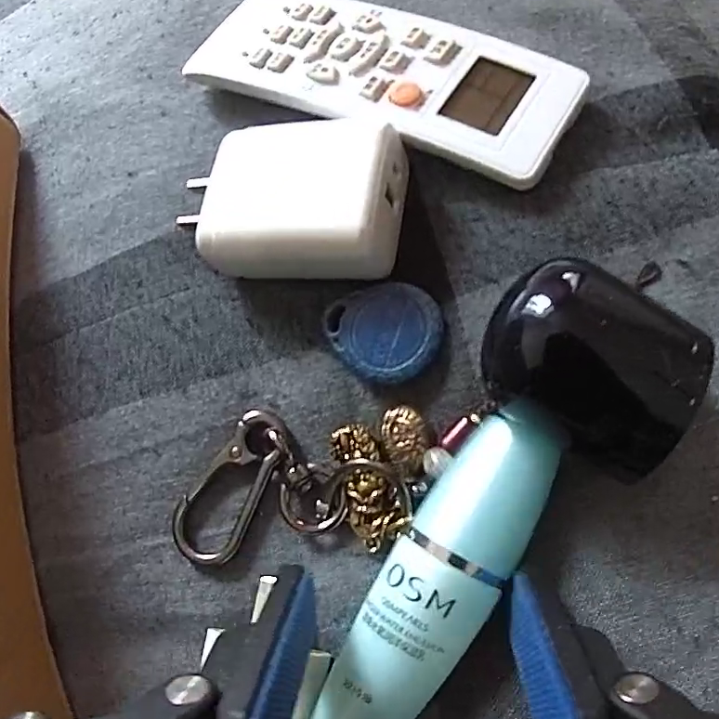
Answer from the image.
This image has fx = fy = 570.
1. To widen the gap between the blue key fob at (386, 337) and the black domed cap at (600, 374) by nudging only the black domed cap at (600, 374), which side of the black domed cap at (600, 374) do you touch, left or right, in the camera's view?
Left.
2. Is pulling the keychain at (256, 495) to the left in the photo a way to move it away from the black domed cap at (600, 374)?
Yes.
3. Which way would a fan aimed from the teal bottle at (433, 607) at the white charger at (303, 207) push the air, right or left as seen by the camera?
Left.
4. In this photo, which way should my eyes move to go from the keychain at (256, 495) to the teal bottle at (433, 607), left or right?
Right.
